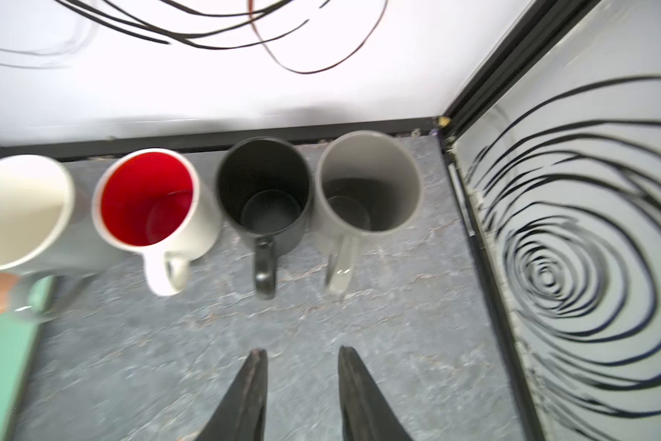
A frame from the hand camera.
**Which way, and how far, should the hand shift sideways to be centered on the mug near (264, 189)? Reply in plain English.**
I'd say 0.046 m left.

**How far should the end effector advance along its axis to be level with the mug near (264, 189)? Reply in plain English.**
Still 0.202 m.

